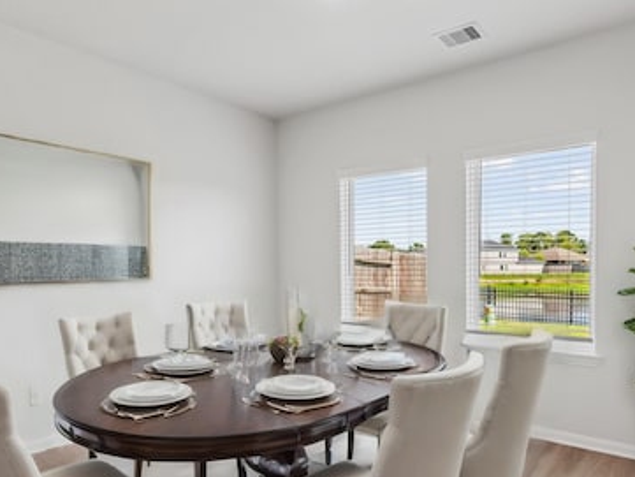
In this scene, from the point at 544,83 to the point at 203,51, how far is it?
2471 millimetres

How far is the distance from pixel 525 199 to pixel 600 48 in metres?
1.08

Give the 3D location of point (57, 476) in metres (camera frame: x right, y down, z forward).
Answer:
(-0.96, 0.88, 1.74)

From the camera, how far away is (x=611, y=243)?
3195mm

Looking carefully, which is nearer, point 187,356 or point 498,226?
point 187,356

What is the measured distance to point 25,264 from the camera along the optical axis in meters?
3.28

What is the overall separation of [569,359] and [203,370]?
2.56 meters

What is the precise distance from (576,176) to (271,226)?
2901 millimetres

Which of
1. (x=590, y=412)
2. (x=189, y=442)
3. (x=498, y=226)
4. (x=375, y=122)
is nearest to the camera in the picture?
(x=189, y=442)

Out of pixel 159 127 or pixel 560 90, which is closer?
pixel 560 90

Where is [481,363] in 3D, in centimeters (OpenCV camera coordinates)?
(49, 37, 140)

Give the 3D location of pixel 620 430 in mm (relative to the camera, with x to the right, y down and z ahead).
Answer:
(2001, 1272, 3063)

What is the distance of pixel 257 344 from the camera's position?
204 centimetres

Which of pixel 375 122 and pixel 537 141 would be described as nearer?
pixel 537 141

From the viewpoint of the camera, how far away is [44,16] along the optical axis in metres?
3.20

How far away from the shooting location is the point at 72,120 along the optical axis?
360cm

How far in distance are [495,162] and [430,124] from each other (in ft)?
2.13

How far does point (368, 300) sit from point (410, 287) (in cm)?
51

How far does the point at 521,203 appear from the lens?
3.66 meters

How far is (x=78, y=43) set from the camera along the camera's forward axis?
11.7 feet

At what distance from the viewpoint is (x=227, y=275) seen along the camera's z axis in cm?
463

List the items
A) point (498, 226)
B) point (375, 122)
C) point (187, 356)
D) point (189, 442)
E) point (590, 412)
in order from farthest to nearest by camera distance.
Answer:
point (375, 122) > point (498, 226) > point (590, 412) > point (187, 356) > point (189, 442)

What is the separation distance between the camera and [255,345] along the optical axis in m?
2.03
